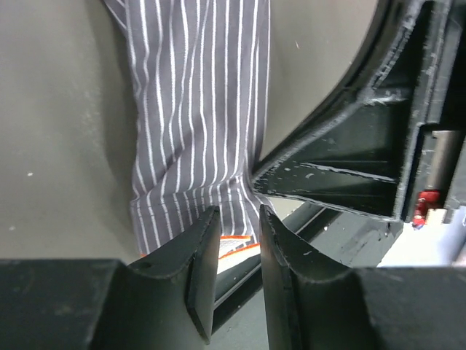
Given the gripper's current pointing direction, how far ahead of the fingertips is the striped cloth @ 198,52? 5 centimetres in the pointing direction.
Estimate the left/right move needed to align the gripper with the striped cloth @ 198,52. Something like 2 centimetres to the left.
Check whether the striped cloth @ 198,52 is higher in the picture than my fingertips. Yes.
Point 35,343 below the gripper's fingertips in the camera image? Yes.
